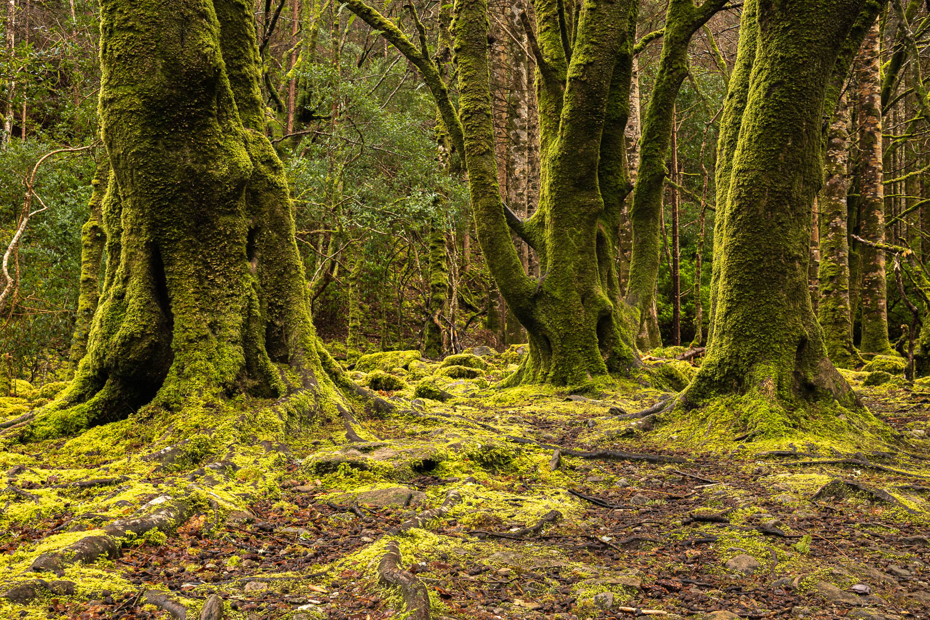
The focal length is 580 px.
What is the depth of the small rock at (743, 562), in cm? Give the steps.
Edges: (729, 559), (758, 568)
Real span ≈ 16.5 cm
Span in pixels = √((758 − 729)² + (568 − 559)²) = 30 px
Distance from the camera = focal length × real span ÷ span in pixels = 580 × 16.5 ÷ 30 = 319.0 cm
